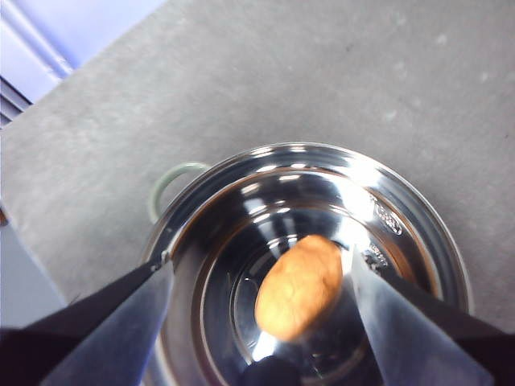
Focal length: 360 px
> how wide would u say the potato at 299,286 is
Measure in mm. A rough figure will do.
The width across the potato at 299,286 works out to 59 mm.
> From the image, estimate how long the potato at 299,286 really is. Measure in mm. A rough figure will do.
Taking its longest dimension, the potato at 299,286 measures about 90 mm.
